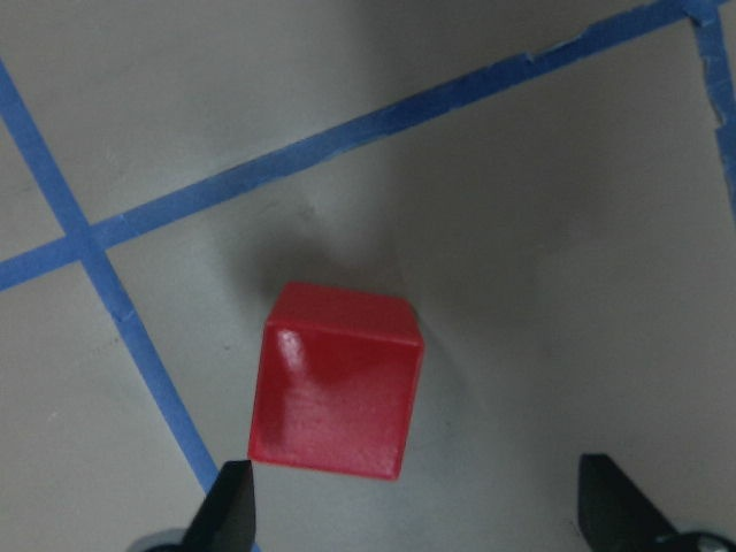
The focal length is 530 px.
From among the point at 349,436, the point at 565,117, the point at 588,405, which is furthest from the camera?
the point at 588,405

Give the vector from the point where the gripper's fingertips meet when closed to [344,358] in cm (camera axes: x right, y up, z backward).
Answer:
(-2.1, 3.2, -0.6)

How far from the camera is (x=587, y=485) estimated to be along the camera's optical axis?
140 mm

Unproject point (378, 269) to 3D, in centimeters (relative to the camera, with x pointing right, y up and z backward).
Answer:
(0.3, 0.3, -20.6)

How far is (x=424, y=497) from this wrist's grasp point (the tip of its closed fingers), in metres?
0.082

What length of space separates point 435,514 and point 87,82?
0.220 meters

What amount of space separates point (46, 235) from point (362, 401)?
0.133m

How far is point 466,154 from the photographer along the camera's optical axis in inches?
7.70

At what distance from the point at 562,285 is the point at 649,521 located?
111 millimetres

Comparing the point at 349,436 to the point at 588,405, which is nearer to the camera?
the point at 349,436

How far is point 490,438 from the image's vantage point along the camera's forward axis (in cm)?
22.6

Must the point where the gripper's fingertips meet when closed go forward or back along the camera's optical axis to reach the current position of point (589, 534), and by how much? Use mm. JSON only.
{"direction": "back", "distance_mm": 21}

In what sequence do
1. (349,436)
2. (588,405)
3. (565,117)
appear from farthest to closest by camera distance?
(588,405) > (565,117) > (349,436)

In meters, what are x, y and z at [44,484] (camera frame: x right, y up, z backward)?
(-0.138, -0.087, -0.224)

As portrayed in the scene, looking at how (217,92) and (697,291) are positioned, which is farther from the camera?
(697,291)

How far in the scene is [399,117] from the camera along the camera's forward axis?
19.2 cm

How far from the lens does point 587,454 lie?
142mm

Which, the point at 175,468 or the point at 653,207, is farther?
the point at 175,468

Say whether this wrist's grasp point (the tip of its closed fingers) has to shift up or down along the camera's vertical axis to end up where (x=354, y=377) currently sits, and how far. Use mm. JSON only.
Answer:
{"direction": "up", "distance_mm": 26}

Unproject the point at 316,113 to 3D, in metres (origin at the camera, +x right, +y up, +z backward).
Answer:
(-0.019, 0.059, -0.191)

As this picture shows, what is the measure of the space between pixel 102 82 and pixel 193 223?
0.187 feet

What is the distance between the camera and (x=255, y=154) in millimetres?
194

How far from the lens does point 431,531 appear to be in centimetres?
23.7

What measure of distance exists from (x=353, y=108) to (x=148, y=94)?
0.236 feet

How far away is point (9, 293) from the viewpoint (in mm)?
203

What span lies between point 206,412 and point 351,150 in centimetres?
12.1

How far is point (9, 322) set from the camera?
0.676ft
